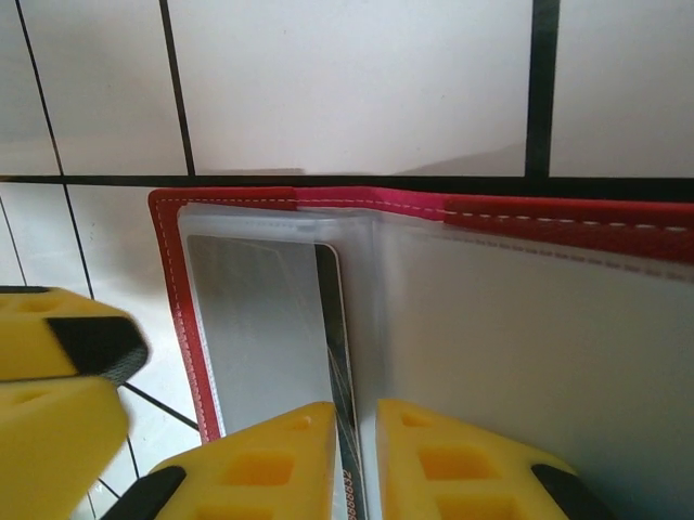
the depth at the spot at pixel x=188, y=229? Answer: 12.1 centimetres
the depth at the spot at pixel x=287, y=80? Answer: 9.8 centimetres
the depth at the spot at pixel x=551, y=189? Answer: 7.1 centimetres
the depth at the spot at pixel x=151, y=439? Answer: 20.9 centimetres
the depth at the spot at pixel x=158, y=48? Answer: 12.3 centimetres
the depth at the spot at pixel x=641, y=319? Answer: 6.8 centimetres
